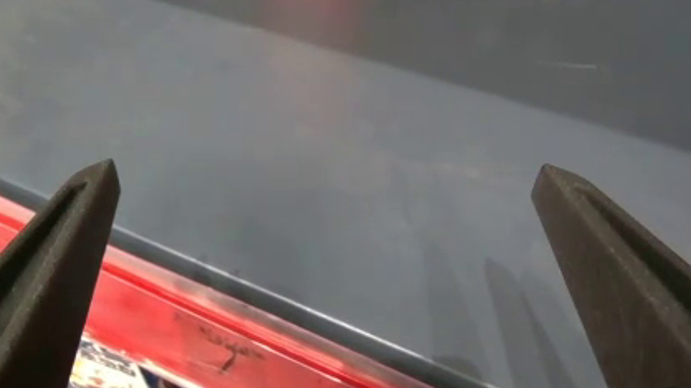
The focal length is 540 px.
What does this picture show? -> A close view of an empty, smooth grey surface with a red strip along its edge, seen between two dark gripper fingers.
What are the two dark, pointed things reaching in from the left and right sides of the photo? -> The gripper's fingers
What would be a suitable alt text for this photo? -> Two gripper fingers over a bare grey surface with a red edge.
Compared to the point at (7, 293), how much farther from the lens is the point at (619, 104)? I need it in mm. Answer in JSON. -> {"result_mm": 199}
